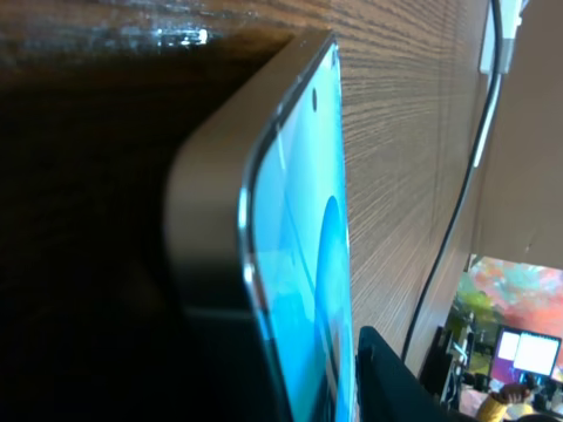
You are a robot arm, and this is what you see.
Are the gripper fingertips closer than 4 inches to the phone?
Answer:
Yes
